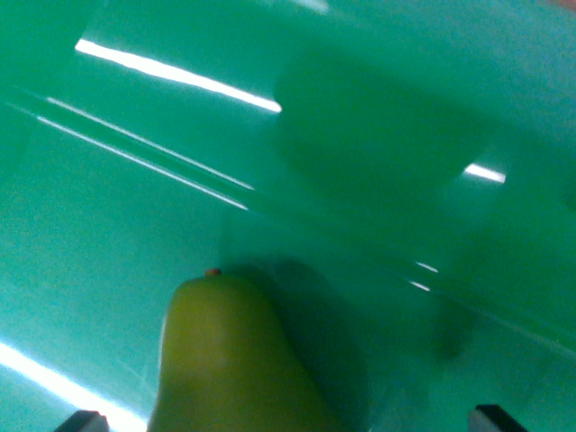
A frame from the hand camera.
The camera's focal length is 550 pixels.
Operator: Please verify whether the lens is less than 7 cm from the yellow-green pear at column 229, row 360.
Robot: Nope.
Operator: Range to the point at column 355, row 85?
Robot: 17.9 cm.
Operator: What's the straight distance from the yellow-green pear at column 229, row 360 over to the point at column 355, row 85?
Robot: 9.5 cm.
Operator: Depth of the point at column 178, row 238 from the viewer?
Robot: 18.2 cm.
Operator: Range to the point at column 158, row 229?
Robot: 18.2 cm.
